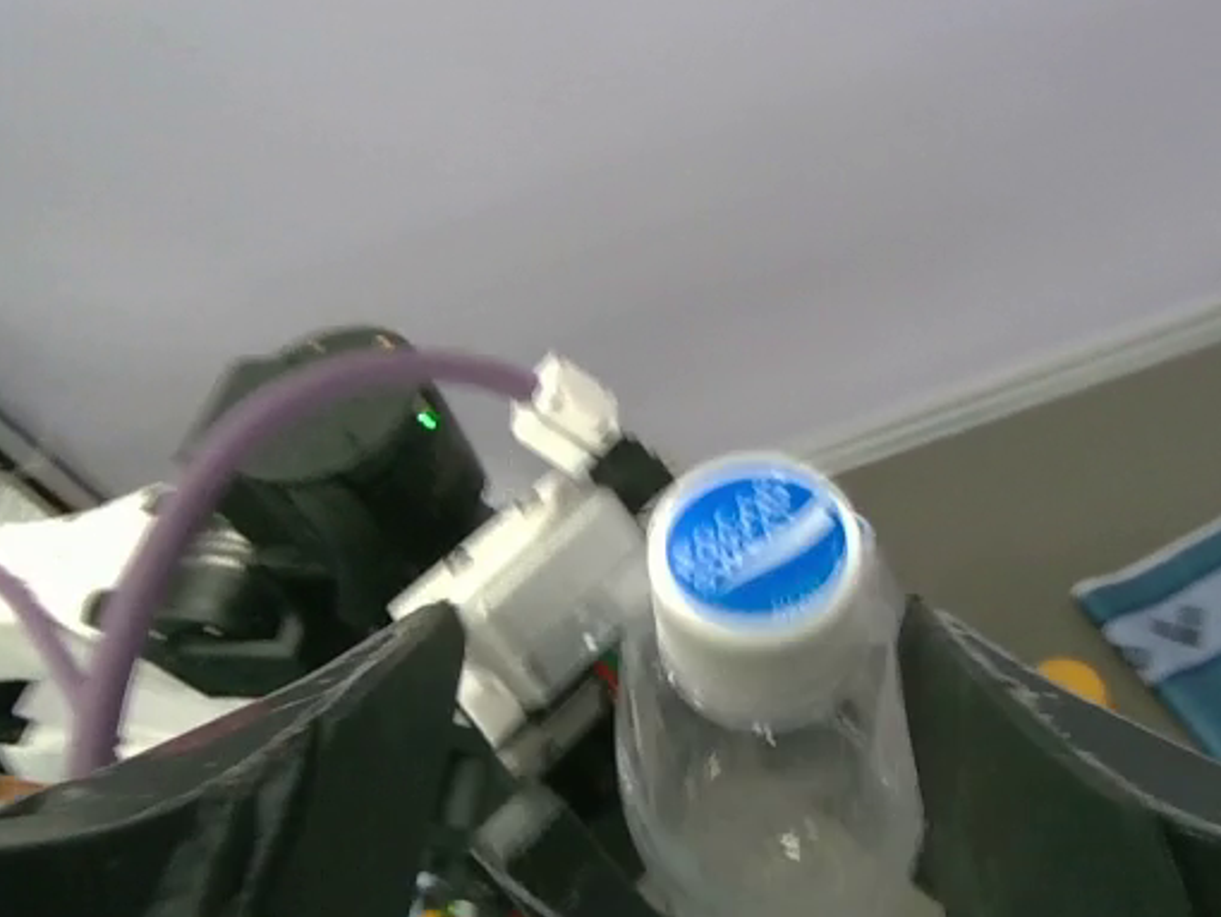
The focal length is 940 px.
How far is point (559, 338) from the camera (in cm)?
69.1
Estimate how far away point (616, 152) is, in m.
0.592
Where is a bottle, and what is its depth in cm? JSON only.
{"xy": [764, 745], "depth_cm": 15.4}
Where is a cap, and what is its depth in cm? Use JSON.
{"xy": [760, 549], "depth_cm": 12.4}
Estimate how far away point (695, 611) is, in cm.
12.2
